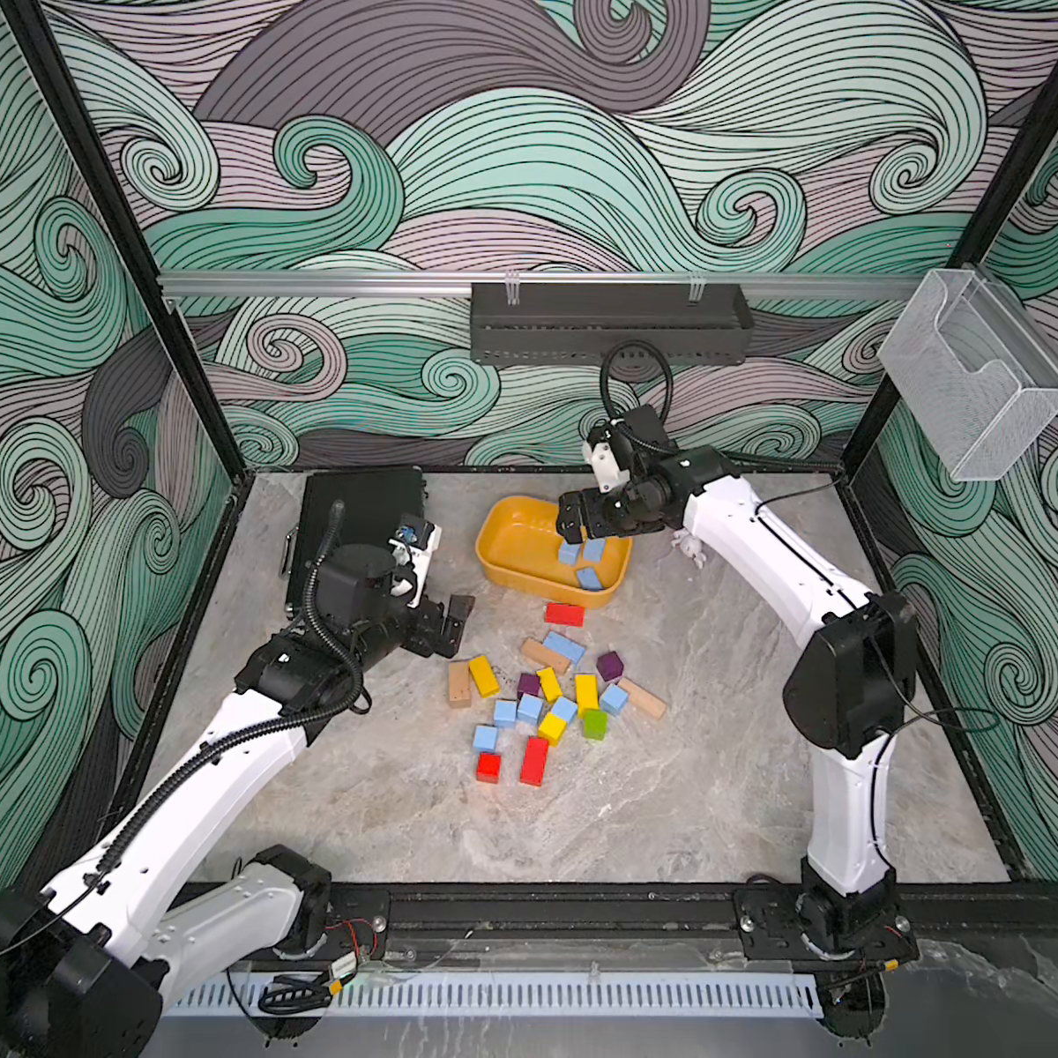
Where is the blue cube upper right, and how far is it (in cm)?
(614, 698), 90.8 cm
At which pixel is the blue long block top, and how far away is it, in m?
(564, 645), 0.980 m
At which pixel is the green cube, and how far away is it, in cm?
(594, 725), 91.1 cm
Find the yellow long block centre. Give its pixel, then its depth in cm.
(586, 691), 93.3 cm
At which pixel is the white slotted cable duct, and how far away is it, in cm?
(644, 996), 70.6 cm
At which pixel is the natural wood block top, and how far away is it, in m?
(534, 649), 0.982 m
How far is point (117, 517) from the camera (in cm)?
91.4
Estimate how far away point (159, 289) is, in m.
0.964
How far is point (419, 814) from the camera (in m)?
0.833
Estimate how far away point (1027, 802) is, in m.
0.846
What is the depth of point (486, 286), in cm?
94.5
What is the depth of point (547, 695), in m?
0.930
